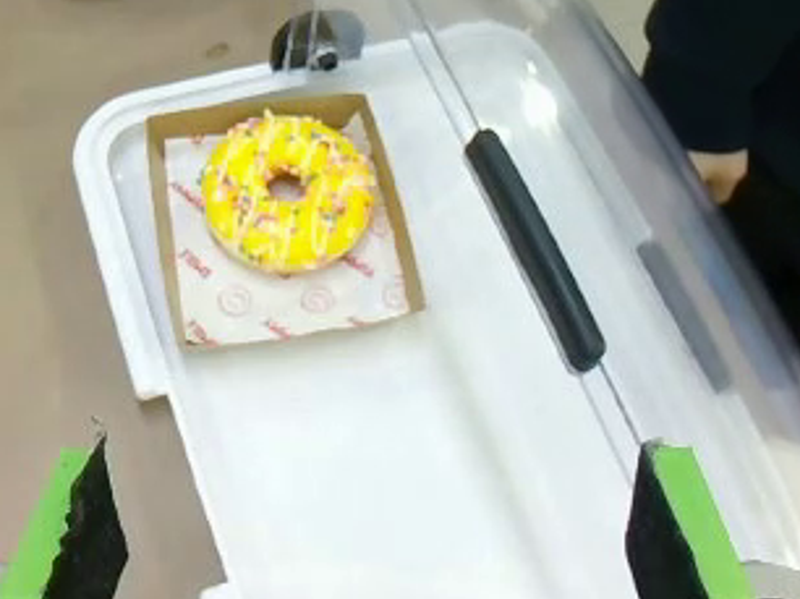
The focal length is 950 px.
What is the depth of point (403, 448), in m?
0.470
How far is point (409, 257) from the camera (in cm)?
50.4
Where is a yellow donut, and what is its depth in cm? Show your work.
Position in the image: (281, 236)
Edge pixels: (210, 155), (362, 231)
Span in the image = √((362 - 210)² + (231 - 155)²) = 170 px
Physical span ≈ 9.3 cm
Depth = focal length × physical span / span in the image = 950 × 9.3 / 170 = 52.0 cm
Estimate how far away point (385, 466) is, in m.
0.464
